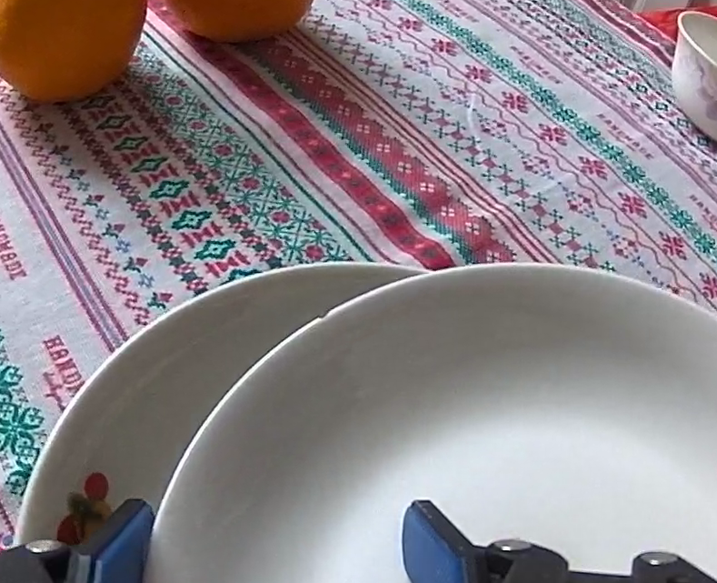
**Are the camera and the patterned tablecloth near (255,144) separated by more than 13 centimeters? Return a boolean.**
true

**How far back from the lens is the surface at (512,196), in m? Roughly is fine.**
0.30 meters

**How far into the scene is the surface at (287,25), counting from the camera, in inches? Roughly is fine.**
13 inches

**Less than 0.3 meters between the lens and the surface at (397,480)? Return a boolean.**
true

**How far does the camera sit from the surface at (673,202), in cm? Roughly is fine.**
33 centimeters

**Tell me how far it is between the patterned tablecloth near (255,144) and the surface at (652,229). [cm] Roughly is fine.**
19 centimeters

